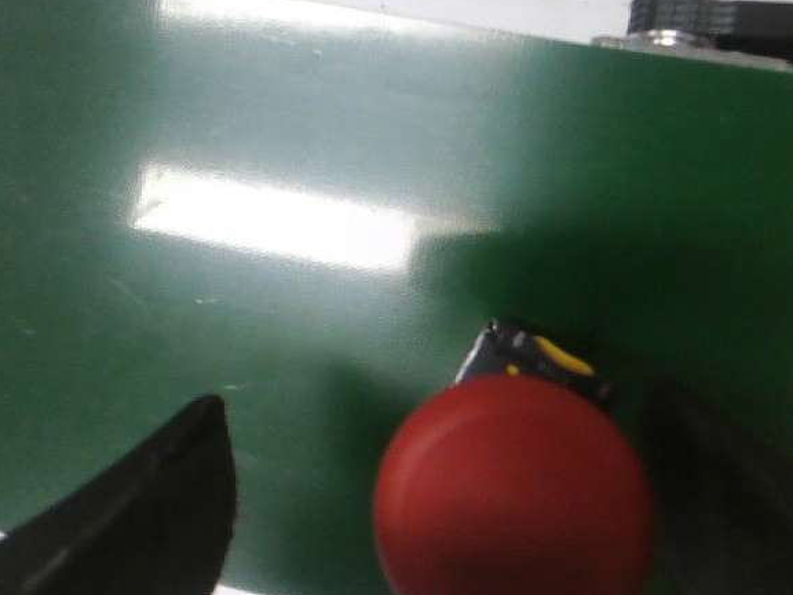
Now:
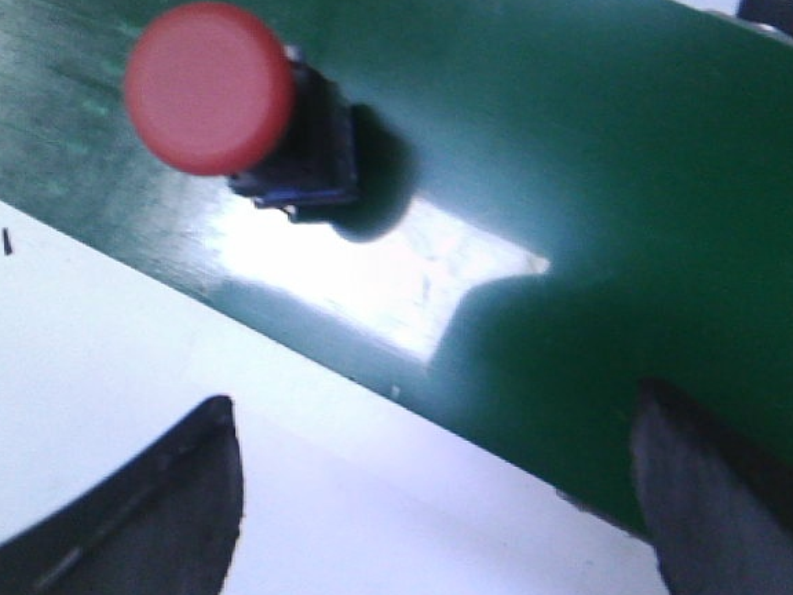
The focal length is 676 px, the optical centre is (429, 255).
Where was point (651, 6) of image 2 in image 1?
[532, 47]
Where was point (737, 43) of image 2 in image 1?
[641, 70]
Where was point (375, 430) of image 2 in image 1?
hidden
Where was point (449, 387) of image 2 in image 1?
hidden
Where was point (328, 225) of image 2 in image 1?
hidden
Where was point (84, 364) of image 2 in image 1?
out of view
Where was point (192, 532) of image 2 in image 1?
on the gripper
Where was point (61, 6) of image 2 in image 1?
out of view
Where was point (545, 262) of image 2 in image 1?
hidden
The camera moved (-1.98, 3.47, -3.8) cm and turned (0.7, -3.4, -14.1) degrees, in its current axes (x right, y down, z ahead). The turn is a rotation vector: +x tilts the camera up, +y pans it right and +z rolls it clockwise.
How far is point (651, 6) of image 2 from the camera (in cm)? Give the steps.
Match in image 1: (532, 47)
Lens distortion: small
Corrected for the turn = (532, 47) rotated by (-0.7, 3.4, 14.1) degrees = (620, 90)
Parallax in y = 90 - 6 = 84 px
Pixels from centre = 90 - 255 = -165 px
Depth = (focal length * move down - pixels from centre * move ahead) / parallax = (676 * 3.47 - (-165) * (-3.8)) / 84 = (2345.72 - 627) / 84 = 1718.72 / 84 = 20.5 cm
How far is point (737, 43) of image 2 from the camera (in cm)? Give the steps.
Match in image 1: (641, 70)
Lens distortion: small
Corrected for the turn = (641, 70) rotated by (-0.7, 3.4, 14.1) degrees = (724, 138)
Parallax in y = 138 - 43 = 95 px
Pixels from centre = 138 - 255 = -117 px
Depth = (focal length * move down - pixels from centre * move ahead) / parallax = (676 * 3.47 - (-117) * (-3.8)) / 95 = (2345.72 - 444.6) / 95 = 1901.12 / 95 = 20.0 cm
